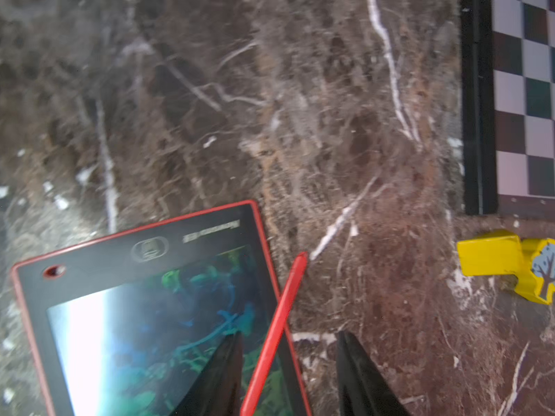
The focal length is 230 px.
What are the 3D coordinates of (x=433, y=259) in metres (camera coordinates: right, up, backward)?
(0.136, -0.042, -0.198)

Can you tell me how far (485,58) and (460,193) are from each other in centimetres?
11.2

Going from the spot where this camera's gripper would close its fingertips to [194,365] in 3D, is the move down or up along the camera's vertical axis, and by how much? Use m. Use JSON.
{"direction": "down", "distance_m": 0.043}

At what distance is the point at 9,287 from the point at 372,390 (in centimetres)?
19.7

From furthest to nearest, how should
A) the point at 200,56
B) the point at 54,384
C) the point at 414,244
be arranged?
the point at 414,244 → the point at 200,56 → the point at 54,384

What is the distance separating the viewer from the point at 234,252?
0.536 ft

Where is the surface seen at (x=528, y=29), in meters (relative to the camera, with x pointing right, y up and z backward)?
(0.227, 0.151, -0.206)

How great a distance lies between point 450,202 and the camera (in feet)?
0.678

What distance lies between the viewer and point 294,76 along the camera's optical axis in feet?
0.617

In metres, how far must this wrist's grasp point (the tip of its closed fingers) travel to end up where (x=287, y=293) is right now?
0.076

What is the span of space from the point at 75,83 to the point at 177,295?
144 mm

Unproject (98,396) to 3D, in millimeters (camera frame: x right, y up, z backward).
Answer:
(-106, -104, -140)

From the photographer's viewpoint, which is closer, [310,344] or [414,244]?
[310,344]

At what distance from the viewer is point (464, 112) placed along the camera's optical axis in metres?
0.216

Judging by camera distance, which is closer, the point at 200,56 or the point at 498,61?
the point at 200,56

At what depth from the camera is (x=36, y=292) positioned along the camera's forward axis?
140mm

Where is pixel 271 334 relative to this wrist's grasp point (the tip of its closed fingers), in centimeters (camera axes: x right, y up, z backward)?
(-0.8, -3.0, -6.9)

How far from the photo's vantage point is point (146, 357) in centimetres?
14.7

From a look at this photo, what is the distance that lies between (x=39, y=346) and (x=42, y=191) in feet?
0.277

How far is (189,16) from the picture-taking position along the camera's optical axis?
176 millimetres

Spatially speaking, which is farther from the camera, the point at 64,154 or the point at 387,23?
the point at 387,23

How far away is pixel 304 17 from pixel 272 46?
0.038m

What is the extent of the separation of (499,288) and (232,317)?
0.797 feet

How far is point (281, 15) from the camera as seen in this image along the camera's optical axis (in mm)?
190

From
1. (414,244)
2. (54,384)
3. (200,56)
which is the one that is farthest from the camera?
(414,244)

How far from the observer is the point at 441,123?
21.3 cm

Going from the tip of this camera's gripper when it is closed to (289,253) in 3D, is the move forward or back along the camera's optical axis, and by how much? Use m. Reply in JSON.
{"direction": "forward", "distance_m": 0.080}
